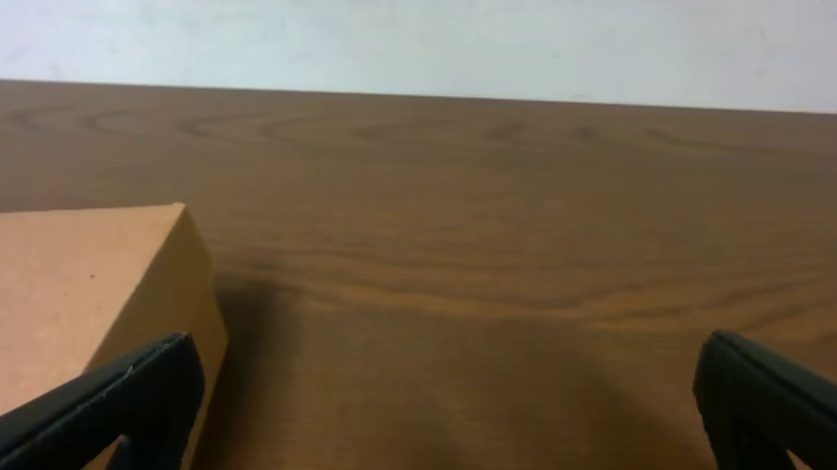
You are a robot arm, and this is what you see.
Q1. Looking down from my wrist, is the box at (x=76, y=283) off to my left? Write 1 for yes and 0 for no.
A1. 1

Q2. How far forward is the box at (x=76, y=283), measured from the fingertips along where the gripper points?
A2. Roughly 8.6cm.

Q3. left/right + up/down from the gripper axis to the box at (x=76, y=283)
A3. Left 14.0cm and down 4.3cm.

